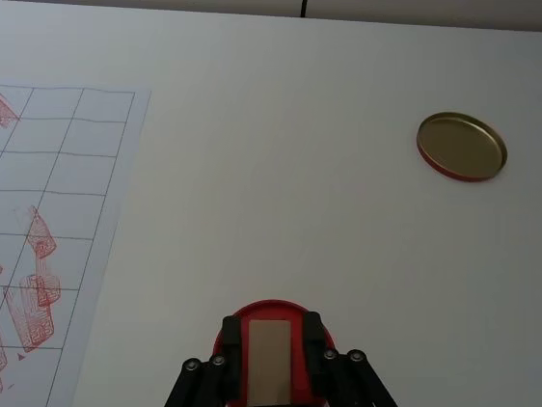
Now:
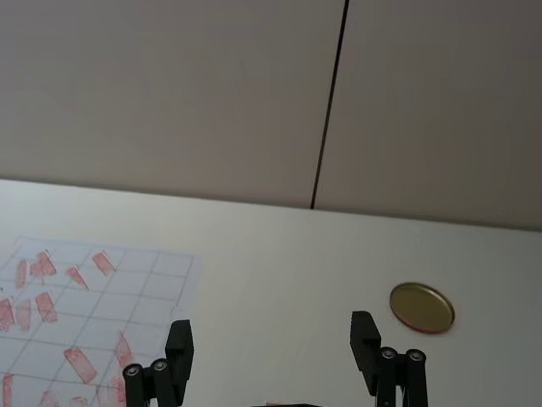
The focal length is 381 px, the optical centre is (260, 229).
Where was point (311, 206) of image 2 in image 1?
[302, 13]
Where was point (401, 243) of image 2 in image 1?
[431, 60]
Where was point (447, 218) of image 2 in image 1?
[493, 23]
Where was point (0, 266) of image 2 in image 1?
out of view
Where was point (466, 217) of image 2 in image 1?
[519, 20]
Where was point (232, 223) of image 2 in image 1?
[190, 40]
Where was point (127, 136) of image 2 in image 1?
out of view
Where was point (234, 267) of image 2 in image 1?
[196, 104]
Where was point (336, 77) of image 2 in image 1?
out of view
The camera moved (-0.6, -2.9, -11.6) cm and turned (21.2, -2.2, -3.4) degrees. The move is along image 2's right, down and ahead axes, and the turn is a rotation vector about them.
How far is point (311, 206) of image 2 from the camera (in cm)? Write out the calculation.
Same point in image 1: (302, 13)
Lens distortion: small
Without the rotation = (302, 13) rotated by (-21.2, 2.2, 3.4) degrees = (318, 175)
Disparity in y = 175 - 206 = -31 px
Pixels from centre = 175 - 229 = -54 px
Depth = (focal length * move down - pixels from centre * move ahead) / disparity = (381 * (-2.9) - (-54) * (-11.6)) / (-31) = (-1104.9 - 626.4) / (-31) = -1731.3 / (-31) = 55.8 cm
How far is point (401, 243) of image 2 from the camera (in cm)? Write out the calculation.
Same point in image 1: (431, 60)
Lens distortion: small
Without the rotation = (431, 60) rotated by (-21.2, 2.2, 3.4) degrees = (439, 219)
Disparity in x = 439 - 401 = 38 px
Pixels from centre = 439 - 260 = 179 px
Depth = (focal length * move right - pixels from centre * move ahead) / disparity = (381 * (-0.6) - 179 * (-11.6)) / 38 = (-228.6 - (-2076.4)) / 38 = 1847.8 / 38 = 48.6 cm
